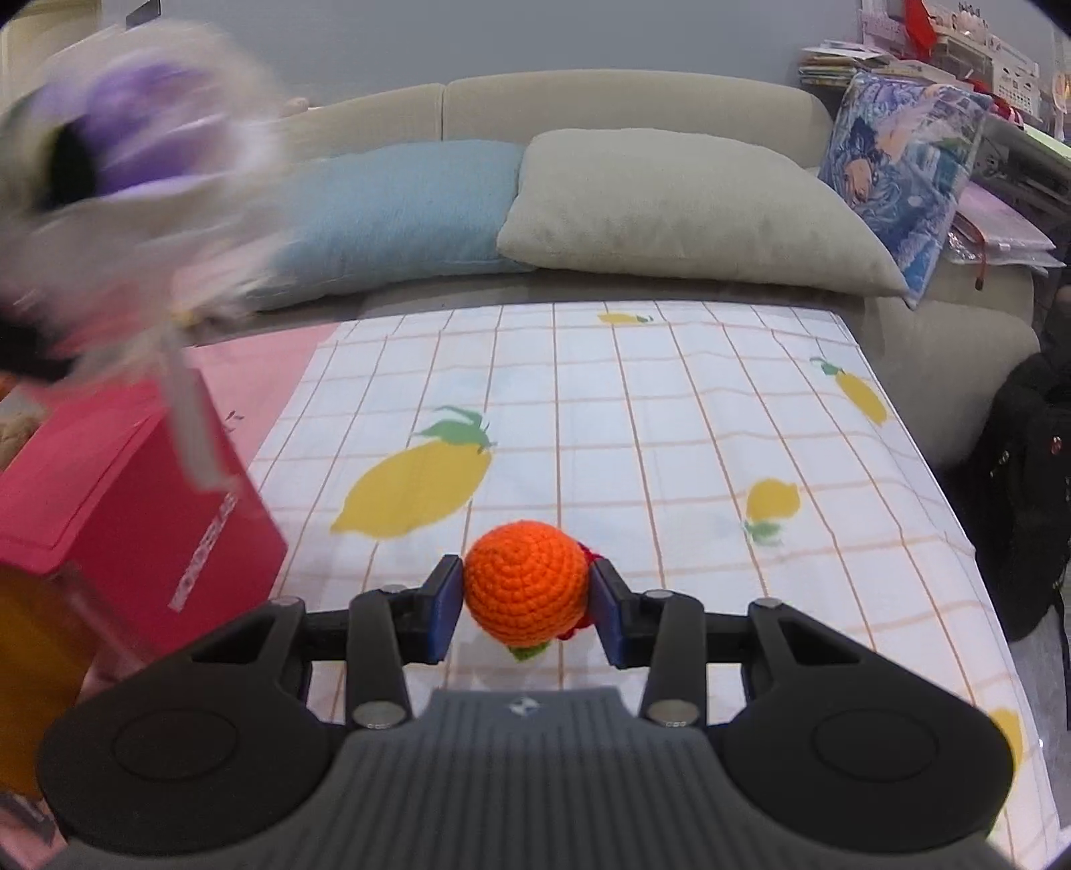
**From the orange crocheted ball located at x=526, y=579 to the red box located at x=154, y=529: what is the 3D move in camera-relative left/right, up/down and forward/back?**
14.5 cm left / 0.4 cm up / 2.2 cm forward

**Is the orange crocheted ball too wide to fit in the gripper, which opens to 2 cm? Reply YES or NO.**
YES

